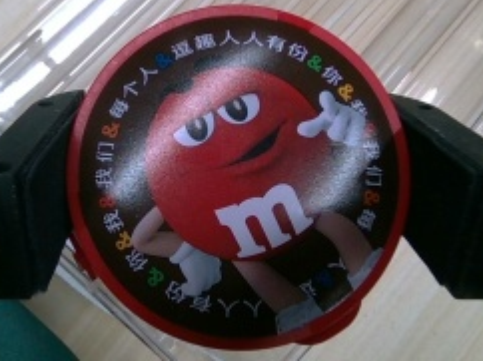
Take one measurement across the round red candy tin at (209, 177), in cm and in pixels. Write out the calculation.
Physical span ≈ 6.6 cm
Opposite edges: (70, 177), (408, 177)
Span in the image = 408 - 70 = 338 px
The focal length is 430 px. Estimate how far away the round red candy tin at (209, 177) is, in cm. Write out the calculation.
Depth = focal length · physical span / span in the image = 430 · 6.6 / 338 = 8.4 cm
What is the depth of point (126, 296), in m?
0.08
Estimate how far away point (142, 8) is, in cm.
21.3
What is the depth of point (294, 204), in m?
0.08
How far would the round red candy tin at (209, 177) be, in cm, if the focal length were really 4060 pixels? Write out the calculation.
Depth = focal length · physical span / span in the image = 4060 · 6.6 / 338 = 79.3 cm
